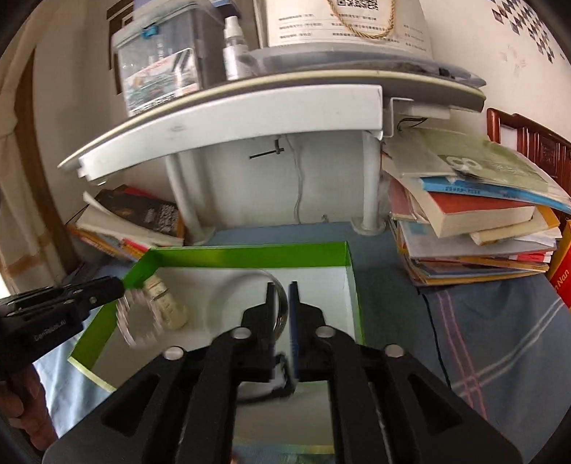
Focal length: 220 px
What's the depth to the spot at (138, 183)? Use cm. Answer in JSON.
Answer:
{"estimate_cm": 45.8}
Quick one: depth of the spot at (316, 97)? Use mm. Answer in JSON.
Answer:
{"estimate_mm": 106}
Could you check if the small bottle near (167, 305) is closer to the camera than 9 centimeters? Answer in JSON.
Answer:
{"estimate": false}
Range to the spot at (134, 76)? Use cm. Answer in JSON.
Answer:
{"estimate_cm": 20.5}
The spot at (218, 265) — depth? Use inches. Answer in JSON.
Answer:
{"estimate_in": 11.1}
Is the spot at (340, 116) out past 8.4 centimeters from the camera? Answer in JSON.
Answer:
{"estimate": true}
